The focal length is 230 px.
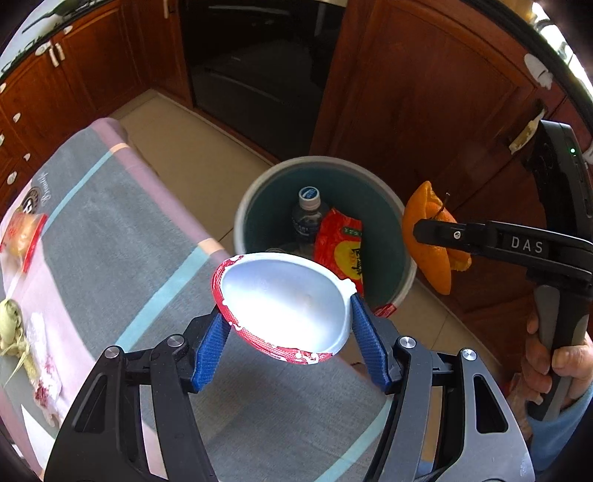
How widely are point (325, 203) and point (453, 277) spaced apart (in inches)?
18.02

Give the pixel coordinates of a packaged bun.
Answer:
(22, 234)

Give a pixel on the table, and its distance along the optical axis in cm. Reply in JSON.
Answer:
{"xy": [111, 230], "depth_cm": 17.8}

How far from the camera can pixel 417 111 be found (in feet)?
1.009

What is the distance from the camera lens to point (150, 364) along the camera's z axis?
0.057m

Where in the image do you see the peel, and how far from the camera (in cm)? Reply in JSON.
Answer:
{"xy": [435, 266], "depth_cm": 15.3}

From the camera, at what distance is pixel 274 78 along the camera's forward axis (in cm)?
46.0

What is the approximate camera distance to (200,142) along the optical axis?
0.847m

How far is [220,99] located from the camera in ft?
2.193

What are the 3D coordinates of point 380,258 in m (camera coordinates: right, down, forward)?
(0.146, 0.028, 0.347)

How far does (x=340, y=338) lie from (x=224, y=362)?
10.0cm

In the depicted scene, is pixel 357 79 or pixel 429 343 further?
pixel 429 343

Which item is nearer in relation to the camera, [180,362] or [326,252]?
[180,362]

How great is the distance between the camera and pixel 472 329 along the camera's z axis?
56.6 centimetres

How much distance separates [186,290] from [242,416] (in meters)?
0.111

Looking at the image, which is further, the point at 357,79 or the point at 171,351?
the point at 357,79

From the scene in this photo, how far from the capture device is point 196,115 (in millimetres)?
881

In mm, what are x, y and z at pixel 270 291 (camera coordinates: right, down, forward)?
(-10, 26, 115)

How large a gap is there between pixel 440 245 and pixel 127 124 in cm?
137.9

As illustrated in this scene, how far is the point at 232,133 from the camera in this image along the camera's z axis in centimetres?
76.7

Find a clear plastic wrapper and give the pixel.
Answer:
(45, 363)

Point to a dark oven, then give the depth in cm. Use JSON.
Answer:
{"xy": [252, 74], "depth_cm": 49.1}

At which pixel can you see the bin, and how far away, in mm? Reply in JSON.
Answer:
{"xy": [252, 200], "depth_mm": 274}
